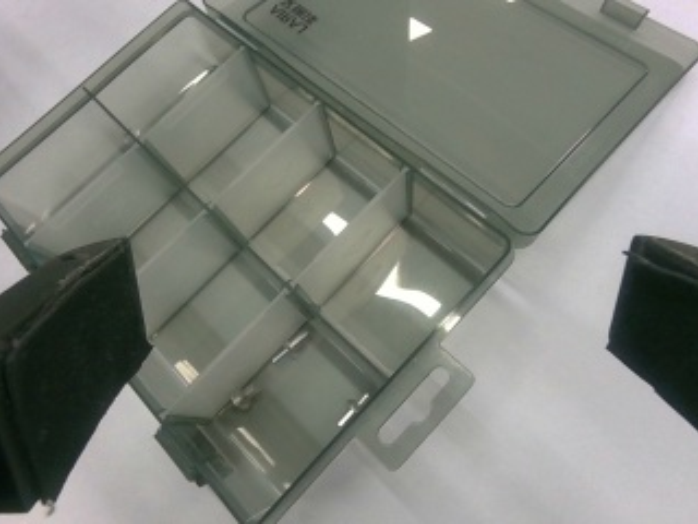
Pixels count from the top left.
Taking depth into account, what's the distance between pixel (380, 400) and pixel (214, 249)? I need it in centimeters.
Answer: Roughly 9.9 centimeters in a straight line.
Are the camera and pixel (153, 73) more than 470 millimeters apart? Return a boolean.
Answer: False
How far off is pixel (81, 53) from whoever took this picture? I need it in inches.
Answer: It's about 10.9 inches away.
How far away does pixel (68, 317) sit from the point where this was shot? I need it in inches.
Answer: I'd estimate 2.4 inches.
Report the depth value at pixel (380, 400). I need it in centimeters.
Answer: The depth is 15.7 centimeters.
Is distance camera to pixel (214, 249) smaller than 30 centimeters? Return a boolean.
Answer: True
